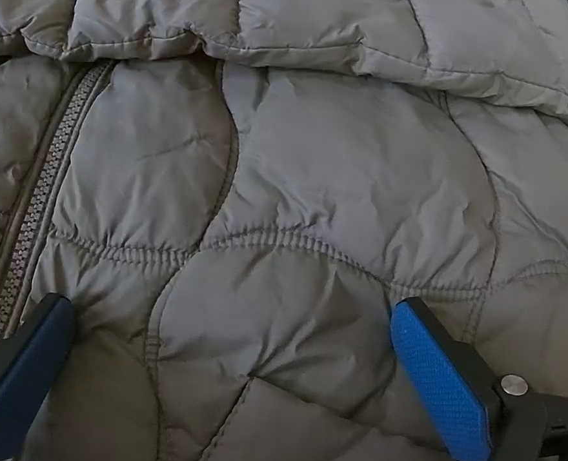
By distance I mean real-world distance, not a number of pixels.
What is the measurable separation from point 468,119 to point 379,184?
0.054 m

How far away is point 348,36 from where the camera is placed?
12.9 centimetres

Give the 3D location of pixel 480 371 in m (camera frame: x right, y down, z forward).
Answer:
(0.044, 0.032, 0.077)

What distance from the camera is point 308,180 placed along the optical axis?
0.121 meters

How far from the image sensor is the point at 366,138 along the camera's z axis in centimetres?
12.8

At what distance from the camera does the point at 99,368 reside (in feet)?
0.296

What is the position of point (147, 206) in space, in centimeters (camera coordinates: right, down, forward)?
(-4.0, -0.7, 11.3)

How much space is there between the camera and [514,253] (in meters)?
0.116

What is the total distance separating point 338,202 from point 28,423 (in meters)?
0.102

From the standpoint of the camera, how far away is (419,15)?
137mm

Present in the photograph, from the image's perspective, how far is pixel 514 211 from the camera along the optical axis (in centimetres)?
12.3

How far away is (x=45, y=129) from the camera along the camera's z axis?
0.122 m

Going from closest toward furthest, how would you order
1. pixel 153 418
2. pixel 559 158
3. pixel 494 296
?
pixel 153 418 → pixel 494 296 → pixel 559 158

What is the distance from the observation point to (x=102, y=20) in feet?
0.401

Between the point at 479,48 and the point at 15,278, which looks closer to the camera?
the point at 15,278

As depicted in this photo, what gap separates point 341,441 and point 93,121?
127 mm

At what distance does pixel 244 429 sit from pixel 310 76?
0.384ft

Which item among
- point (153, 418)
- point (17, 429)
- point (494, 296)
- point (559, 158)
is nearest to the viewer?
point (17, 429)

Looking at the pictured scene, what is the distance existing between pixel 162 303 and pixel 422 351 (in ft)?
0.222

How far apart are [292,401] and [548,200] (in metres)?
0.114

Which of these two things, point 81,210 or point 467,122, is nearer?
point 81,210

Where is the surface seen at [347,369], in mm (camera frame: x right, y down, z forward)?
(17, 36, 98)

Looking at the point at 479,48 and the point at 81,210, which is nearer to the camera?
the point at 81,210
